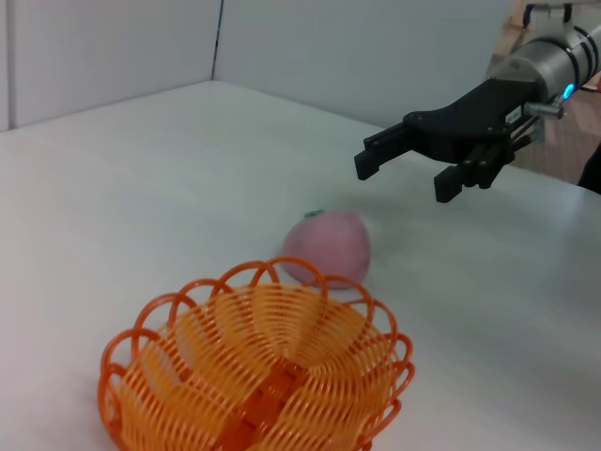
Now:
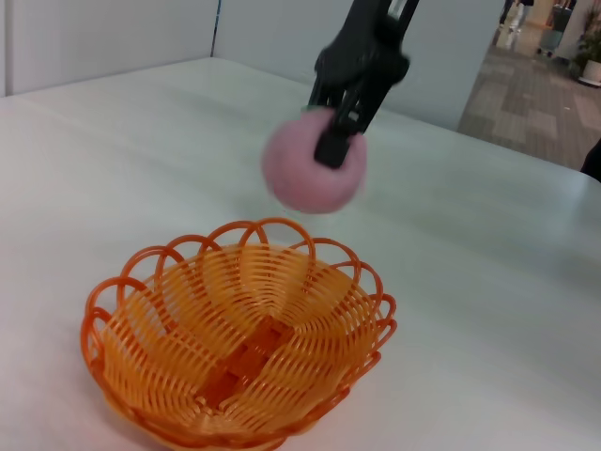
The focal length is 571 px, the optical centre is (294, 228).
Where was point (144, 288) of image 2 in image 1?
[158, 338]
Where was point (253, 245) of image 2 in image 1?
[264, 285]
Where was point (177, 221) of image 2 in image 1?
[186, 256]
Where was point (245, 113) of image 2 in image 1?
[248, 137]
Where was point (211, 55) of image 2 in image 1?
[212, 78]
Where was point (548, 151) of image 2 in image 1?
[548, 158]
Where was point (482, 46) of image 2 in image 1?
[482, 64]
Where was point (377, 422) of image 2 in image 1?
out of view
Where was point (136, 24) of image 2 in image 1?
[137, 52]
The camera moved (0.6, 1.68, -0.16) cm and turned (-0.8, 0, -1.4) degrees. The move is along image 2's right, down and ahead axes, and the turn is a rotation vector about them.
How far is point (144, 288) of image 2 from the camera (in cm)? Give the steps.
In image 1: (158, 338)
Lens distortion: small
Corrected for the turn = (158, 338) rotated by (0.8, 0, 1.4) degrees = (156, 326)
Parallax in y = 326 − 288 = 38 px
Pixels from centre = 326 − 228 = 98 px
Depth = (focal length × move down − pixels from centre × move ahead) / parallax = (571 × 1.68 − 98 × (-0.16)) / 38 = (959.28 − (-15.68)) / 38 = 974.96 / 38 = 25.7 cm
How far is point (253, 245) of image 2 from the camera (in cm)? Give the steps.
In image 1: (264, 285)
Lens distortion: small
Corrected for the turn = (264, 285) rotated by (0.8, 0, 1.4) degrees = (263, 276)
Parallax in y = 276 − 245 = 31 px
Pixels from centre = 276 − 228 = 48 px
Depth = (focal length × move down − pixels from centre × move ahead) / parallax = (571 × 1.68 − 48 × (-0.16)) / 31 = (959.28 − (-7.68)) / 31 = 966.96 / 31 = 31.2 cm
